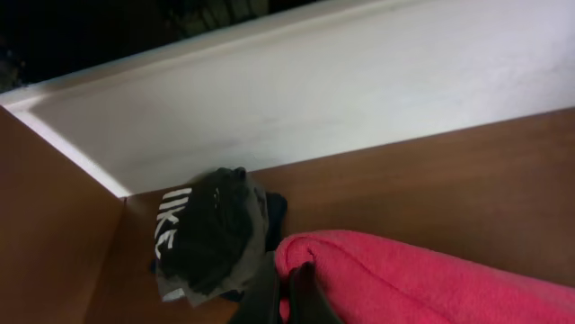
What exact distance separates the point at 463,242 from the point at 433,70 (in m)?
0.364

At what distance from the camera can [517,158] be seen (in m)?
0.673

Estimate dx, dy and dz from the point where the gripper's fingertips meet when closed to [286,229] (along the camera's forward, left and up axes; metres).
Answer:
(0.611, 0.005, -0.126)

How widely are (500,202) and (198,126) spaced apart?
704 mm

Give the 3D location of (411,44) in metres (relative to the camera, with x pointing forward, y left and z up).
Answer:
(0.573, -0.242, 0.233)

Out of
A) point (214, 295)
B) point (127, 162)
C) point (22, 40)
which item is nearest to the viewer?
point (214, 295)

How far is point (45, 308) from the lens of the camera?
0.601 metres

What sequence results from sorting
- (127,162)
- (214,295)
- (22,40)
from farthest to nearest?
(127,162)
(22,40)
(214,295)

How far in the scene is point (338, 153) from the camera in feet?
2.666

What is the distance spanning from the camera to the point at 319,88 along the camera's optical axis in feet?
2.116

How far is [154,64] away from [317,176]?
463 millimetres

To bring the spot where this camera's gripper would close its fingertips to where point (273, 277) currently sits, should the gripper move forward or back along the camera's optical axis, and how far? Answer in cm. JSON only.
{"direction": "back", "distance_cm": 2.1}

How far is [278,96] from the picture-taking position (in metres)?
0.654

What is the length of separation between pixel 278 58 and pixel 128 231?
62.9cm

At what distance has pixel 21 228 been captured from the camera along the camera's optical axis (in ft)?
1.918

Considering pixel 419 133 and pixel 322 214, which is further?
pixel 419 133

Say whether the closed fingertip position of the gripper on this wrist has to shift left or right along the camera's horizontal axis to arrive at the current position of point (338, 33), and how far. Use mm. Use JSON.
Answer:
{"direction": "right", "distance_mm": 95}

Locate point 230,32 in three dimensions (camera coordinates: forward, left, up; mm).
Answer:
(568, 114, 253)

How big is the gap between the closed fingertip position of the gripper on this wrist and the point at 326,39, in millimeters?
542

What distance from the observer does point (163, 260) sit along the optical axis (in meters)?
0.597

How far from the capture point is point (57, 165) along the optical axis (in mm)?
690

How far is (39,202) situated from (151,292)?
12.42 inches

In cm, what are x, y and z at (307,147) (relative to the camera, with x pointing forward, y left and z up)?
(78.6, -5.1, 4.2)

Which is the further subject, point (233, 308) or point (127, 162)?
point (127, 162)

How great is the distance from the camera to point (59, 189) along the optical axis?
2.243ft

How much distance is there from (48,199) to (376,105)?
783mm

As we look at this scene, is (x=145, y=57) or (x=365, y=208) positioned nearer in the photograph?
(x=145, y=57)
